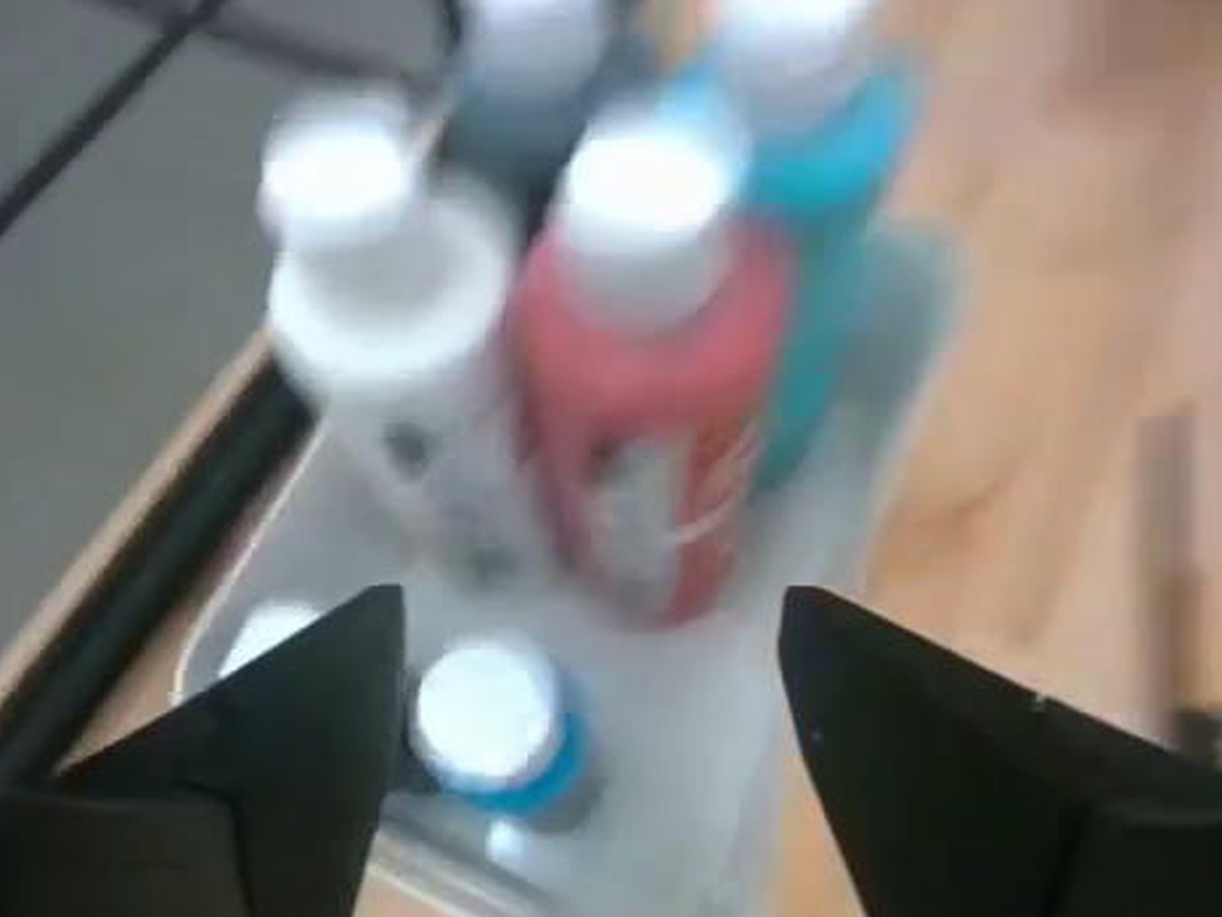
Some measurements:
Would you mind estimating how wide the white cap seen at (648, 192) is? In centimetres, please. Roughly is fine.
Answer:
3 centimeters
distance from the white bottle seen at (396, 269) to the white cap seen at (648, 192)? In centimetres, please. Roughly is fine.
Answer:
5 centimeters
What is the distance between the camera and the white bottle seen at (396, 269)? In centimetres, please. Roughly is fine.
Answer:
15 centimeters
